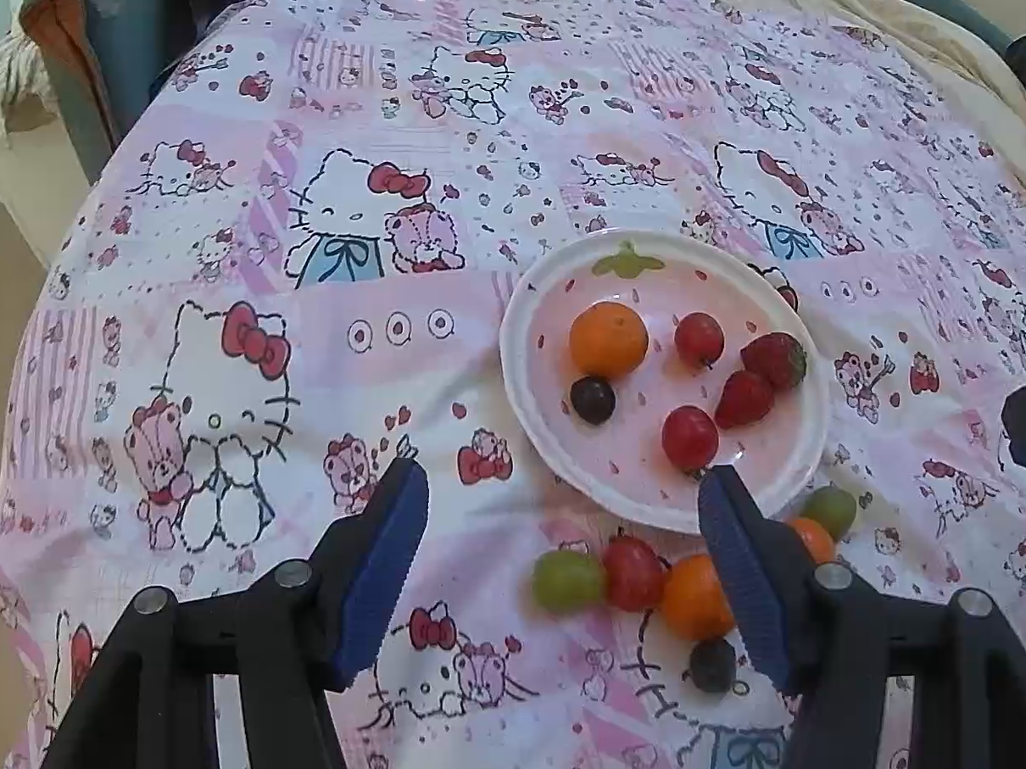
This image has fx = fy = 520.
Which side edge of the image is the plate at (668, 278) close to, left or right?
right
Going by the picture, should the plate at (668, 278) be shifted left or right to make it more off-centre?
right
